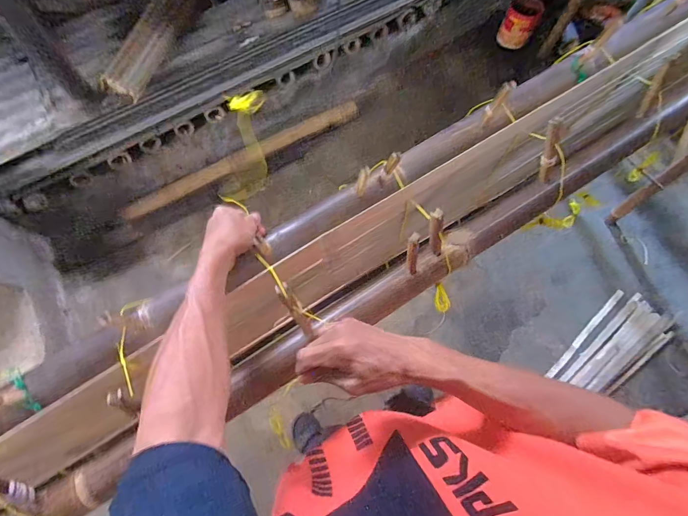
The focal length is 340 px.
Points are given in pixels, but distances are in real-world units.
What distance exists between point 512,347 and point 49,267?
1779 millimetres

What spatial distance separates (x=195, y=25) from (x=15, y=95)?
60.6 centimetres

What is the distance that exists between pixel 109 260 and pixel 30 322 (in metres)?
0.354

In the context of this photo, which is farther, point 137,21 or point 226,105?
point 226,105

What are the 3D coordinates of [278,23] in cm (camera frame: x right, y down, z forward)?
(-21.7, -76.5, 114.9)

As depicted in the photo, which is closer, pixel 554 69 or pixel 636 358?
pixel 554 69

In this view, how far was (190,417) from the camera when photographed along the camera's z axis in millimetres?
251

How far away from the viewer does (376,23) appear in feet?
4.482

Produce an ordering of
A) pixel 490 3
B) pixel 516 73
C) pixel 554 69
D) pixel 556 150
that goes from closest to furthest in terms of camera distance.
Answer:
pixel 556 150, pixel 554 69, pixel 490 3, pixel 516 73

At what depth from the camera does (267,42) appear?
118.7cm

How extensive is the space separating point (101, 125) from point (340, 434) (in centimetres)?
124.7

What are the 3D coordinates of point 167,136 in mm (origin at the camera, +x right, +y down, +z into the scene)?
(-656, -448, 1272)

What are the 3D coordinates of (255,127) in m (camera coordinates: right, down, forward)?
(-0.363, -0.523, 1.400)

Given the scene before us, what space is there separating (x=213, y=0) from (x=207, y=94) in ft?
0.927

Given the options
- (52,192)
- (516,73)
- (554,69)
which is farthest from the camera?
(516,73)

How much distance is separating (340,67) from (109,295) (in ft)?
4.351

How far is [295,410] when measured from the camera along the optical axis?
3.693ft

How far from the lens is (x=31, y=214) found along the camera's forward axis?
119.5cm

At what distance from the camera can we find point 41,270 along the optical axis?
1230 millimetres

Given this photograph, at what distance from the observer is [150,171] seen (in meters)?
1.332

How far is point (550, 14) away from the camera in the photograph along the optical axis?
1.465m

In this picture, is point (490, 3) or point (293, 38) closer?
point (293, 38)

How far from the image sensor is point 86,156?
46.02 inches
